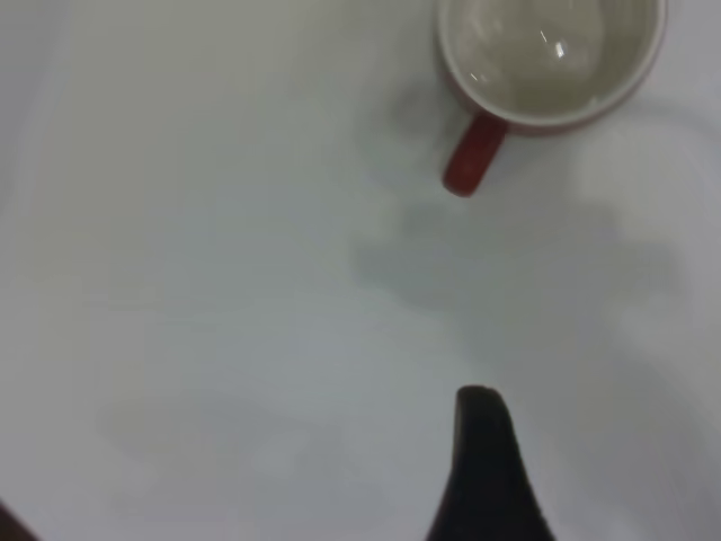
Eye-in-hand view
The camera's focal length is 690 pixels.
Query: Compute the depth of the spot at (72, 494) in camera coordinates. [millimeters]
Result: 460 mm
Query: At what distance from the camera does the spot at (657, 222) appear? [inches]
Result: 13.8 in
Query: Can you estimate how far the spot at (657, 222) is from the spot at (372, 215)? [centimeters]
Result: 14.6 cm
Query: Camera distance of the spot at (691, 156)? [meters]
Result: 0.340 m
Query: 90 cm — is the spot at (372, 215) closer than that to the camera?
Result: Yes
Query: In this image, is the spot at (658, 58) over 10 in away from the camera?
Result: Yes
